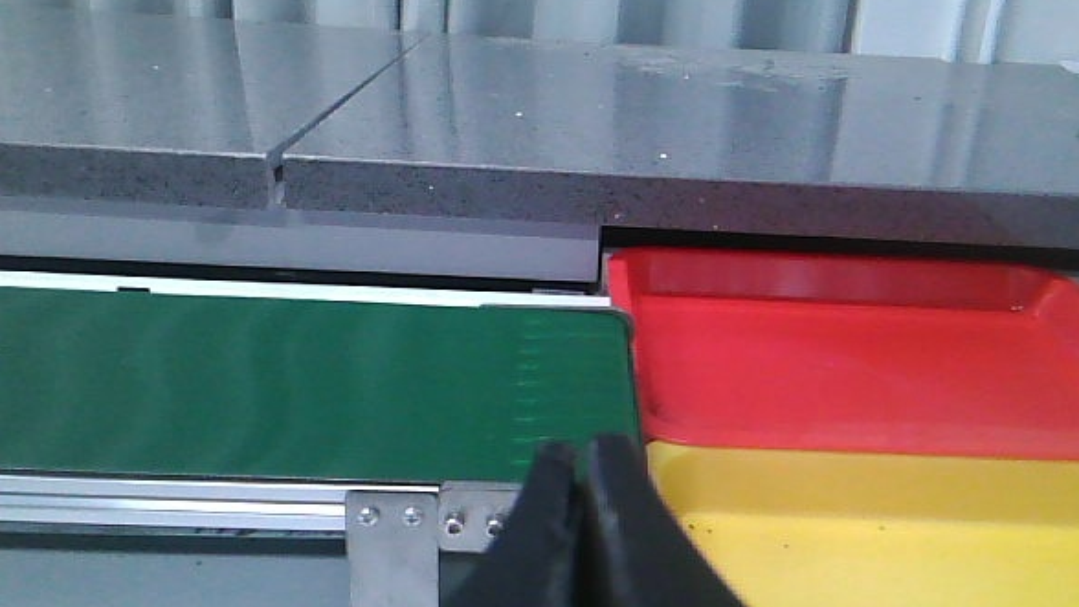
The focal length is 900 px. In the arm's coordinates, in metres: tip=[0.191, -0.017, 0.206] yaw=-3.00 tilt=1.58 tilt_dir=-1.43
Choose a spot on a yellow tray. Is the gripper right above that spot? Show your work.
Yellow tray: at (933, 580)
Where the gripper would land: below the picture
Offset right in the picture ~ 0.146 m
Offset up in the picture ~ 0.221 m
Picture right, in the arm's axes = (cos(yaw), sin(yaw)) = (cos(-3.00), sin(-3.00)) = (-0.990, -0.141)
Picture up, in the arm's axes = (-sin(yaw), cos(yaw)) = (0.141, -0.990)
Move = offset right * picture right + offset up * picture up = 0.146 * (-0.990, -0.141) + 0.221 * (0.141, -0.990) = (-0.113, -0.239) m
New position = tip + move = (0.191, -0.017) + (-0.113, -0.239) = (0.078, -0.256) m
Distance to move = sqrt((-0.113)**2 + (-0.239)**2) = 0.264 m
Lined up (within 0.02 m)? 0.264 >= 0.02, so no
